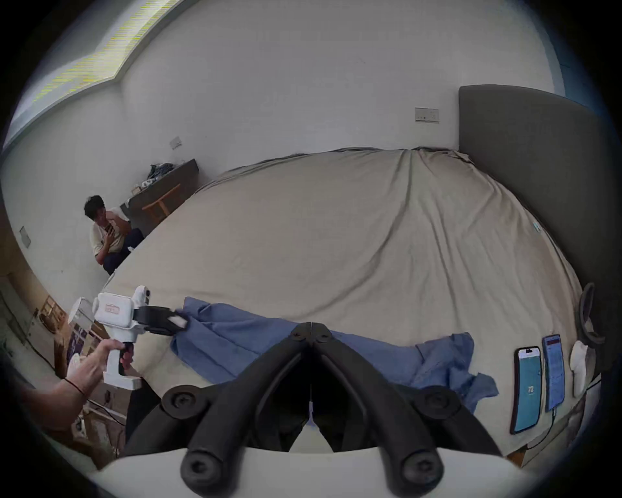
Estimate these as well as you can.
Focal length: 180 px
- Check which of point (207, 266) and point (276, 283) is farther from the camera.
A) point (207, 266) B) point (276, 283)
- A)
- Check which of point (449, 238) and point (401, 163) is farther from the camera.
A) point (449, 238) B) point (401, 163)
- B)
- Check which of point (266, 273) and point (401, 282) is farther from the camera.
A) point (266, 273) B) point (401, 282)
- A)
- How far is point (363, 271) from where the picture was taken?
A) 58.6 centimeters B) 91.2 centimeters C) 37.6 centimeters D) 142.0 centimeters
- C)
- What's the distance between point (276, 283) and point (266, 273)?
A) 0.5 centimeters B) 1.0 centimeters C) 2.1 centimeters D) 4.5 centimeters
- D)
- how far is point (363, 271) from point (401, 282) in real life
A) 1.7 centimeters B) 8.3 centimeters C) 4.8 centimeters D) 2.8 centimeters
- B)
